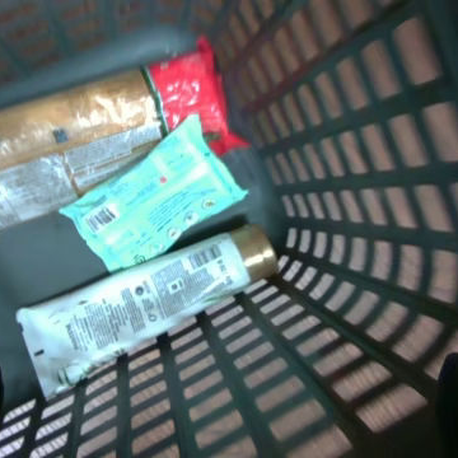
**Question:** For the shortest reach from an image edge to the dark grey basket at (419,208), should the arm enter from the left or right edge?
**Answer:** right

**Question:** In the picture, is moving to the teal packet at (132,215) from the centre a move towards or away from the left edge?
**Answer:** towards

